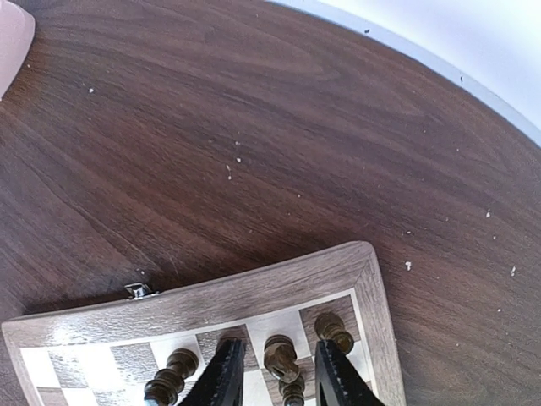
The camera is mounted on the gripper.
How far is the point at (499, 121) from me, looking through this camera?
0.200m

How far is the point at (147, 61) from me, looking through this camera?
0.197m

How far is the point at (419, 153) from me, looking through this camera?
0.192m

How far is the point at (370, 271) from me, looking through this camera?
0.156m

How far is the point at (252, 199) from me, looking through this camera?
0.184m

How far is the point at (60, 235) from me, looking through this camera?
0.177m

